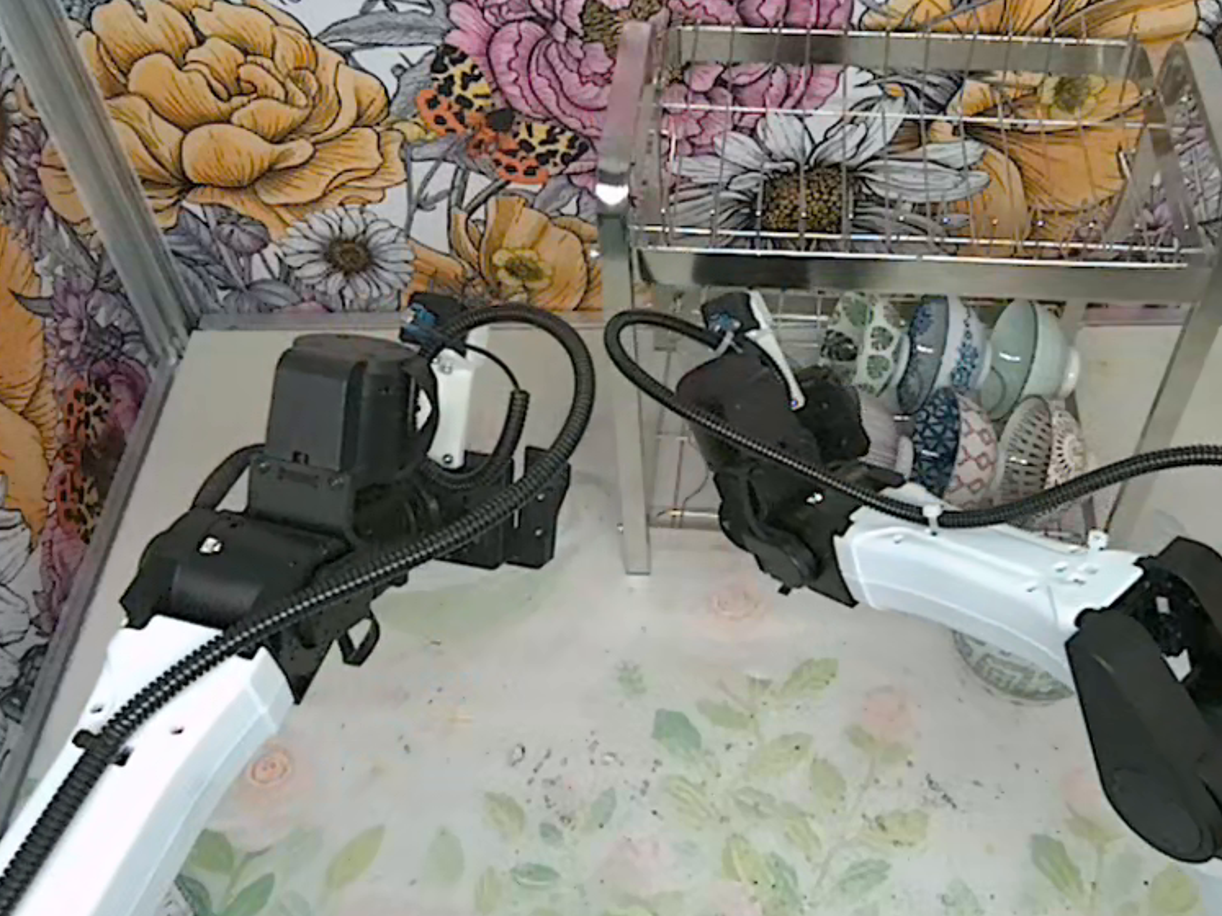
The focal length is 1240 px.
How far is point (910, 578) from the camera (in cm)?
69.2
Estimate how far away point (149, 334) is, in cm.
121.5
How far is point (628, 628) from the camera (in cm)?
101.2
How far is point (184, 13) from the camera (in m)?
1.005
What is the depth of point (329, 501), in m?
0.561
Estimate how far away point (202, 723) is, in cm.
47.4
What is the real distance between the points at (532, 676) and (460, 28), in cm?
53.0
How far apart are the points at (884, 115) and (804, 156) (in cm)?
8.2
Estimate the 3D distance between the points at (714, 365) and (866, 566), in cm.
17.2
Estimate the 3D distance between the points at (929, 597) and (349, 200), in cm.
71.9
